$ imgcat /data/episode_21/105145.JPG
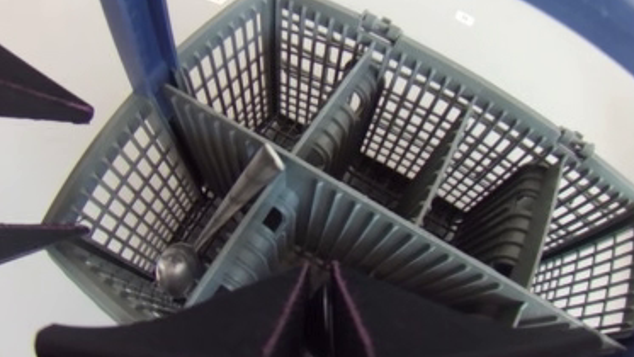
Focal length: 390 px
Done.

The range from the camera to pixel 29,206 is 9.0 inches.
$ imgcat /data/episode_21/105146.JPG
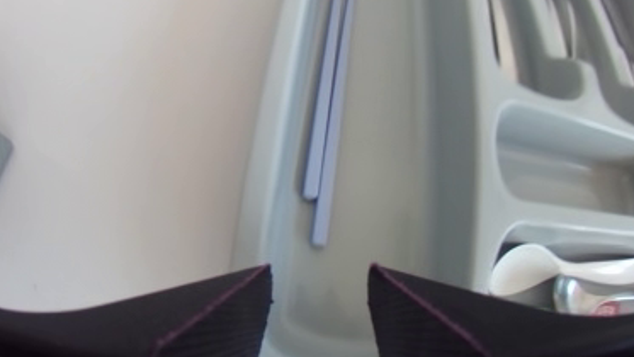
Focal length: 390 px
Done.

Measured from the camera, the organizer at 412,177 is 6.8 inches away.
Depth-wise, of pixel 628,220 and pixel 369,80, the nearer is pixel 628,220.
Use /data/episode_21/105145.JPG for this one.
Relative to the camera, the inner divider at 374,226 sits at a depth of 5.4 inches.
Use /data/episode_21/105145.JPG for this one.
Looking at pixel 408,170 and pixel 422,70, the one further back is pixel 408,170.
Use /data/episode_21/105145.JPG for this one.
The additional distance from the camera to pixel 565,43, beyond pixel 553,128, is 7.6 inches.
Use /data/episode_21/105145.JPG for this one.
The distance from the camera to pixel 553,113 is 11.7 inches.
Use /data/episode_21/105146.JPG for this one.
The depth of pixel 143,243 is 6.1 inches.
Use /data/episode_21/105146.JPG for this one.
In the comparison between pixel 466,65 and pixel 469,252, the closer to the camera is pixel 469,252.
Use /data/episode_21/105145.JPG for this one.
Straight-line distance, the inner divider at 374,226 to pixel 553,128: 3.6 inches.
